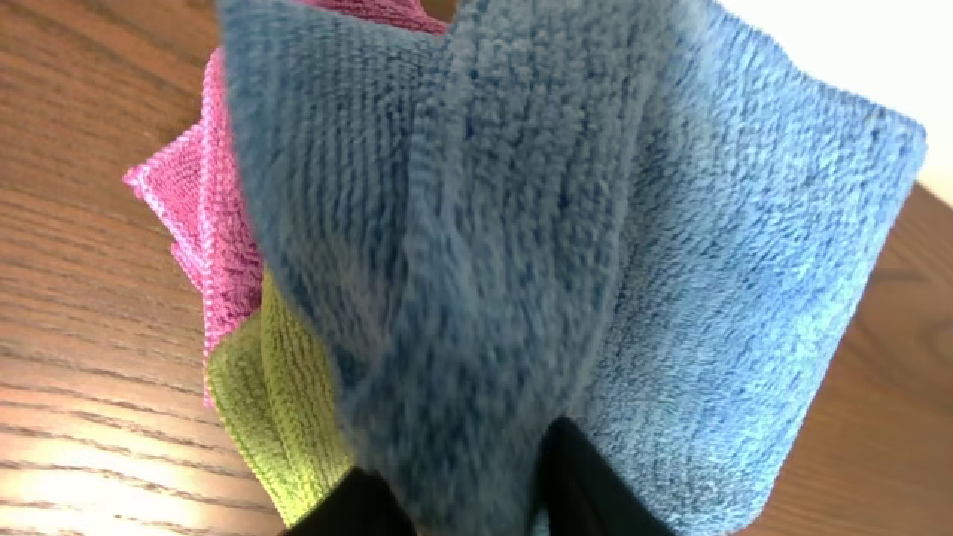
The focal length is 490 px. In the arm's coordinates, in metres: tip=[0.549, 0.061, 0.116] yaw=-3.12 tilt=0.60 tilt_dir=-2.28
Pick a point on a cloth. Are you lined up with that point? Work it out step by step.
Cloth: pixel (574, 201)
Going straight down, the gripper lands at: (475, 440)
Offset right in the image ≈ 0.012 m
Offset up in the image ≈ 0.046 m
Image right, in the arm's axes = (cos(yaw), sin(yaw)) = (cos(-3.12), sin(-3.12)) = (-1.000, -0.022)
Image up, in the arm's axes = (-sin(yaw), cos(yaw)) = (0.022, -1.000)
Move = offset right × image right + offset up × image up = 0.012 × (-1.000, -0.022) + 0.046 × (0.022, -1.000) = (-0.011, -0.046) m
New position = tip + move = (0.549, 0.061) + (-0.011, -0.046) = (0.538, 0.015) m
Length of the move = √((-0.011)² + (-0.046)²) = 0.047 m
Lined up (within 0.02 m)? 0.047 ≥ 0.02, so no
